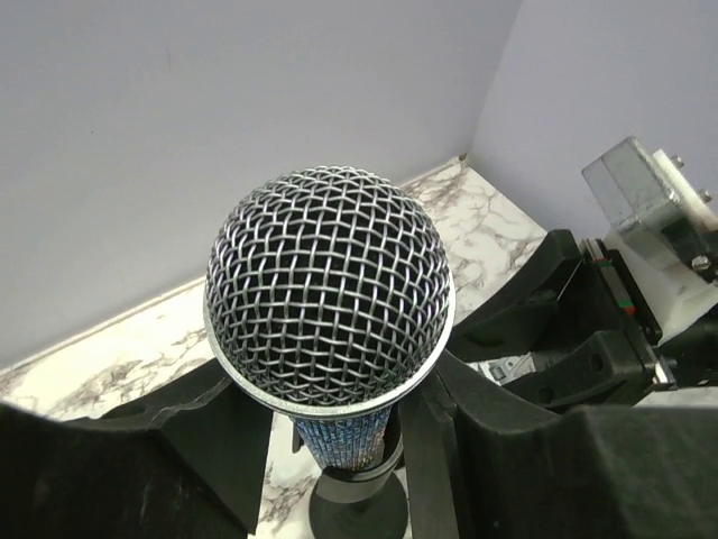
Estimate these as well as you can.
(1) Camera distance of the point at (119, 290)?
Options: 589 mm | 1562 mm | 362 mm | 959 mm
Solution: 589 mm
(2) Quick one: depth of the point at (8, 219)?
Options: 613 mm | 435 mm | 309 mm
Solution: 435 mm
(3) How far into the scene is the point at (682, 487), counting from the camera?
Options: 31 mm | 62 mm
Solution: 31 mm
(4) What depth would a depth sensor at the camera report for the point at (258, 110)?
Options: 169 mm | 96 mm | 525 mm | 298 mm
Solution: 525 mm
